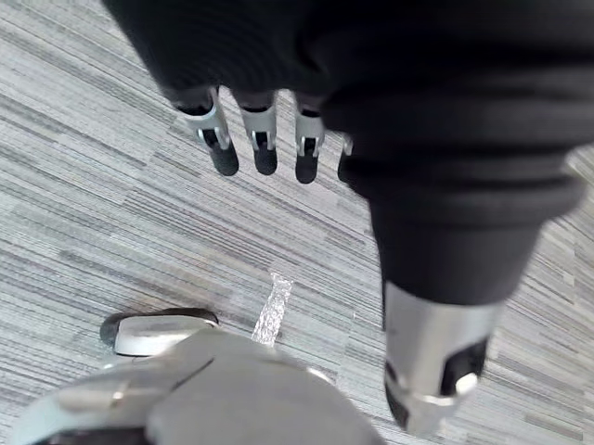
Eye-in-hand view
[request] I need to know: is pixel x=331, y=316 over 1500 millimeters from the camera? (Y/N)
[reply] N.
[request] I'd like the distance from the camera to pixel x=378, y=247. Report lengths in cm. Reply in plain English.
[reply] Pixel x=378, y=247 is at a depth of 7.0 centimeters.
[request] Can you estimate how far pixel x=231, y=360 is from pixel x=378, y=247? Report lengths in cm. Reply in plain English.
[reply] The Euclidean distance from pixel x=378, y=247 to pixel x=231, y=360 measures 18.7 centimeters.
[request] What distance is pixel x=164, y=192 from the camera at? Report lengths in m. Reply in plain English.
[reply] From the lens, pixel x=164, y=192 is about 0.565 meters away.
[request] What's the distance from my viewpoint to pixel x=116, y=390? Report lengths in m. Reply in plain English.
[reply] The z-distance from the camera to pixel x=116, y=390 is 0.162 meters.
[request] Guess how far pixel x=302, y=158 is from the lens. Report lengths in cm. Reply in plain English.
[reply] Pixel x=302, y=158 is at a depth of 19.5 centimeters.
